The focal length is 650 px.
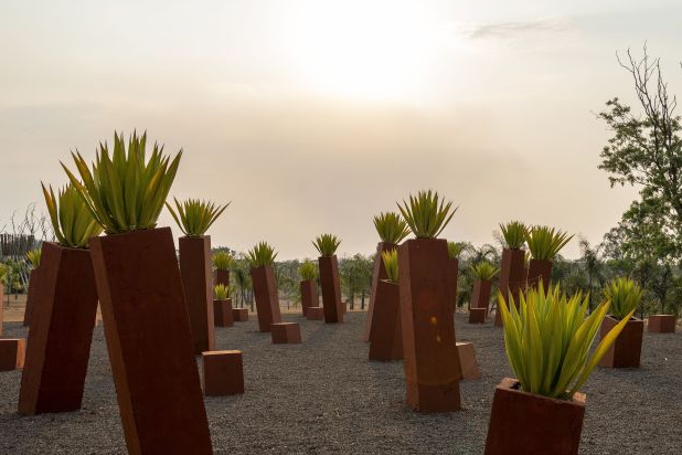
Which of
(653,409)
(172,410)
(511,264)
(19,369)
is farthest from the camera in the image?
(511,264)

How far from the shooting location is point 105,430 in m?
6.55

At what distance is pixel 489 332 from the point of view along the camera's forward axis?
15.4 metres

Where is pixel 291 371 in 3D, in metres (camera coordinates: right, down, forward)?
(-0.74, 2.23, 10.09)

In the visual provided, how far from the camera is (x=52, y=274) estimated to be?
23.0 feet

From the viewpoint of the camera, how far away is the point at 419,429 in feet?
20.8

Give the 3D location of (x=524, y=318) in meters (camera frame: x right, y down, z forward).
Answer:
(1.05, 0.52, 3.62)

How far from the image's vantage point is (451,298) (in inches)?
298

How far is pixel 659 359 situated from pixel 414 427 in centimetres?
636

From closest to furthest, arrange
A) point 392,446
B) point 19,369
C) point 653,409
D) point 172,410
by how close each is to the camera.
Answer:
point 172,410, point 392,446, point 653,409, point 19,369

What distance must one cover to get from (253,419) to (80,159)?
10.8ft

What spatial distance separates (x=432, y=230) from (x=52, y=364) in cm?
441

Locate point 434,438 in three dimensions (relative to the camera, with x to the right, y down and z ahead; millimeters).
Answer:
(871, 1973, 5933)

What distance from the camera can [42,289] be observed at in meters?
7.16

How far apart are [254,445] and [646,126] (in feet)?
79.0

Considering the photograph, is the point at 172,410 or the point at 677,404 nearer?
the point at 172,410

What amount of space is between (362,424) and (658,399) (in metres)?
3.78

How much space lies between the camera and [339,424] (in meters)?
6.56

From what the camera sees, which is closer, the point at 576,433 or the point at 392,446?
the point at 576,433

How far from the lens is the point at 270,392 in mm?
8449

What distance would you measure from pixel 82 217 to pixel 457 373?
440 centimetres

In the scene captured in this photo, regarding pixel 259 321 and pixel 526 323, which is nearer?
pixel 526 323

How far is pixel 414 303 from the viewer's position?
7.23 meters
